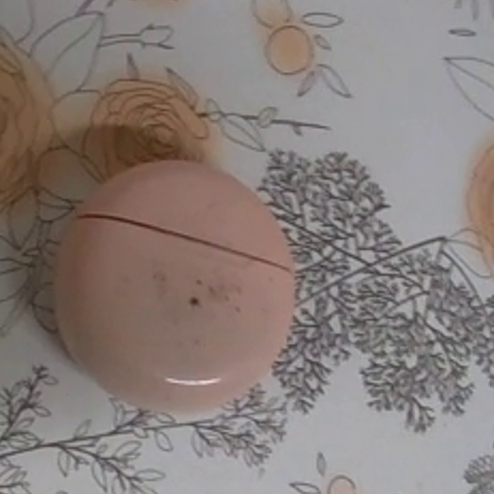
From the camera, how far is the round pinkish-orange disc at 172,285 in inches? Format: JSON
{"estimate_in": 6.1}

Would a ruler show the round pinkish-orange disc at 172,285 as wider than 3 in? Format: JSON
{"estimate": false}

